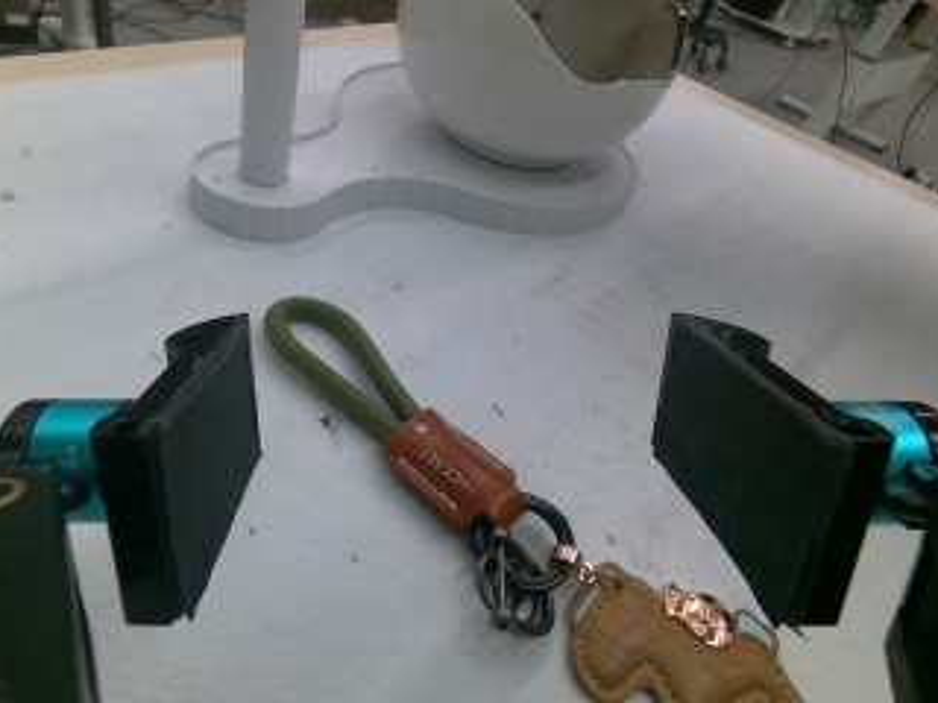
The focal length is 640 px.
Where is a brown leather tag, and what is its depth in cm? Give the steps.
Position in the image: (458, 475)
Edges: (406, 422), (508, 524)
Size in the image = √((508 - 406)² + (524 - 422)²) = 144 px
Physical size ≈ 3.9 cm
Distance = focal length · physical size / size in the image = 640 · 3.9 / 144 = 17.3 cm
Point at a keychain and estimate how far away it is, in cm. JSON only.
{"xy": [663, 642], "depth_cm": 15.7}
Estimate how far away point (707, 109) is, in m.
0.51
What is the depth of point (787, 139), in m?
0.50
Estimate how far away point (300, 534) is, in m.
0.16
